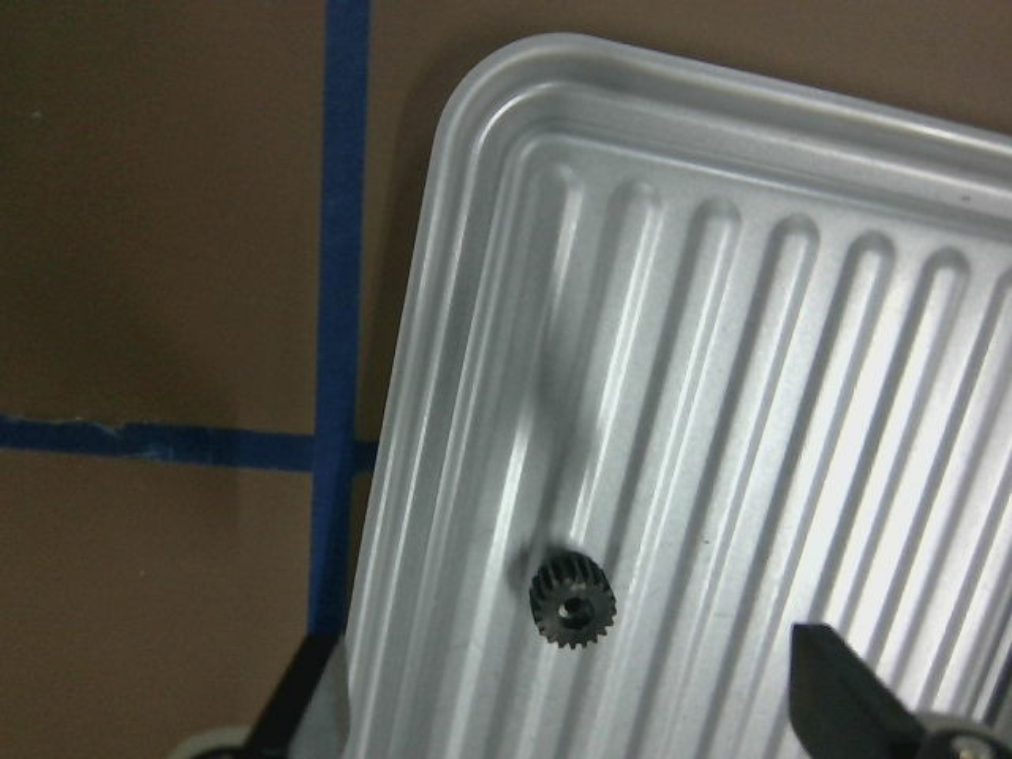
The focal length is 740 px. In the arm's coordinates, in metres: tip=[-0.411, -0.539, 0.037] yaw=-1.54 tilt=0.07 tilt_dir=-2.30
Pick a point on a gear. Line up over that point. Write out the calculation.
Gear: at (571, 592)
Spot straight below the gripper: (552, 596)
Gap right in the picture ~ 0.005 m
Gap up in the picture ~ 0.002 m
Picture right, in the arm's axes = (cos(yaw), sin(yaw)) = (cos(-1.54), sin(-1.54)) = (0.031, -1.000)
Picture up, in the arm's axes = (-sin(yaw), cos(yaw)) = (1.000, 0.031)
Move = gap right * picture right + gap up * picture up = 0.005 * (0.031, -1.000) + 0.002 * (1.000, 0.031) = (0.002, -0.005) m
Goal = tip + move = (-0.411, -0.539) + (0.002, -0.005) = (-0.409, -0.544) m
Distance to move = sqrt(0.002**2 + (-0.005)**2) = 0.005 m
Lined up before moving (within 0.02 m)? 0.005 < 0.02, so yes
